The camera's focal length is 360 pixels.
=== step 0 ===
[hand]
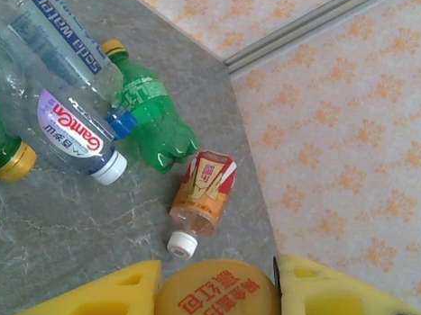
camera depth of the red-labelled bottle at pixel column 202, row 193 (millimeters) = 409
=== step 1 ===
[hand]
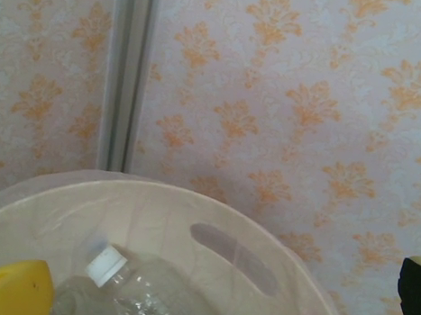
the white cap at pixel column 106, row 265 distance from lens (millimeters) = 302
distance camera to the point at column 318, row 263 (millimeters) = 456
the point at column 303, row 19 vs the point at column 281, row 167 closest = point at column 303, row 19
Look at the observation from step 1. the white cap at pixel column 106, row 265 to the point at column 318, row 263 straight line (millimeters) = 278
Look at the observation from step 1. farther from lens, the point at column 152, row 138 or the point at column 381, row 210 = point at column 152, row 138
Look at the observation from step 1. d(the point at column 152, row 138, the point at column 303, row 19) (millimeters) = 260
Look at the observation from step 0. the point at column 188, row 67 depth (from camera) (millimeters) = 611
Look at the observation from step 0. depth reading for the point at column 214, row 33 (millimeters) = 733
